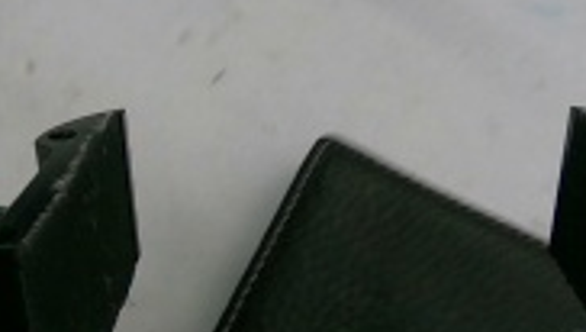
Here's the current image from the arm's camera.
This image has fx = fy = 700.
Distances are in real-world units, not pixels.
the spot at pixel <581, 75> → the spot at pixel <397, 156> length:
2.4in
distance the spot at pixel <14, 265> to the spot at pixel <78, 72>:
3.9in
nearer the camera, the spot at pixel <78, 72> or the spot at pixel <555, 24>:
the spot at pixel <78, 72>
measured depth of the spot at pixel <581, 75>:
7.4in
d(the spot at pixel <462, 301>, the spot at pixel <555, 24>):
3.7in
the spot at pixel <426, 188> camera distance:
6.2in
